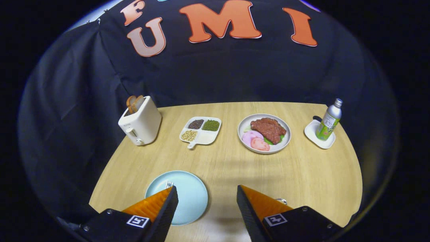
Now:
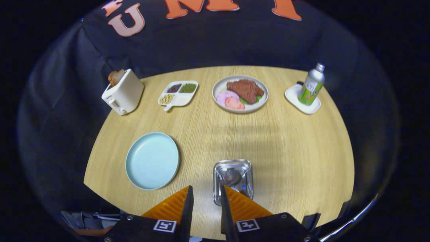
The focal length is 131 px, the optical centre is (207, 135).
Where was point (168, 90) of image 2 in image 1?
[189, 126]
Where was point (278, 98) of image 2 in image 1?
[298, 136]
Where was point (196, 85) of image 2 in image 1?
[219, 123]
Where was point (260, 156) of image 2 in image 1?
[286, 194]
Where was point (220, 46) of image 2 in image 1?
[240, 81]
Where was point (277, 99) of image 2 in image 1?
[297, 137]
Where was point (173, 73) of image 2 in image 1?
[193, 106]
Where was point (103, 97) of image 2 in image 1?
[120, 123]
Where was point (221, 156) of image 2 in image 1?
hidden
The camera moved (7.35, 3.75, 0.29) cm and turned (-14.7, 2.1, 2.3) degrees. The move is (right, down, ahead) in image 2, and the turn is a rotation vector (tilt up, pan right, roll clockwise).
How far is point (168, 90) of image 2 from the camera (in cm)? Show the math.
In image 1: (189, 126)
Lens distortion: too large to triangulate
Estimated depth: about 55.2 cm
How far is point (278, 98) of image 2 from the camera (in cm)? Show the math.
In image 1: (298, 136)
Lens distortion: too large to triangulate
Estimated depth: about 40.5 cm
